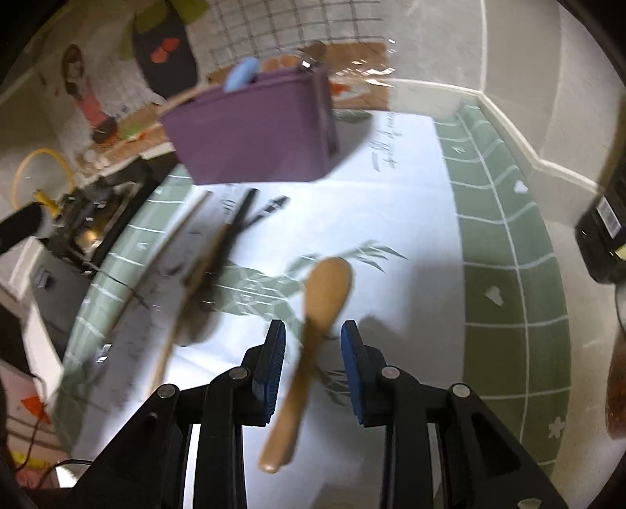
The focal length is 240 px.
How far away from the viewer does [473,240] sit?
160 mm

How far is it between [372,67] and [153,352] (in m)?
0.433

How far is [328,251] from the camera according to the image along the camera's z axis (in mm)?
181

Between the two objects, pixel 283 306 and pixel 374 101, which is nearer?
pixel 283 306

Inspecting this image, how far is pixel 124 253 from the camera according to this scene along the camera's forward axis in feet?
0.770

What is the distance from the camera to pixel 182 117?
0.187 metres

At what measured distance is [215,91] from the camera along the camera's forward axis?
0.225 meters

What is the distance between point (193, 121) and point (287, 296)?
197 mm

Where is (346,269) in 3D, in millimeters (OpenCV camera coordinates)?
(24, 3, 168)

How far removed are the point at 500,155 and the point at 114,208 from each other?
1.768ft

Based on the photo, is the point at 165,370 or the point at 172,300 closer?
the point at 165,370

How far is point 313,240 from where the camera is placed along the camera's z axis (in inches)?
7.45

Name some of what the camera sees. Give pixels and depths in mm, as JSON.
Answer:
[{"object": "wooden spoon", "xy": [318, 309], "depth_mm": 155}]

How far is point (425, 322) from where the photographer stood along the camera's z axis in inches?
5.38

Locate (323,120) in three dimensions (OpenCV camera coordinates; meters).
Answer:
(0.010, -0.130, 0.187)

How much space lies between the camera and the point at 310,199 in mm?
217

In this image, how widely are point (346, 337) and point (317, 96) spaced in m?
0.182

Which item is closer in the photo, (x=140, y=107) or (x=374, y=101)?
(x=374, y=101)
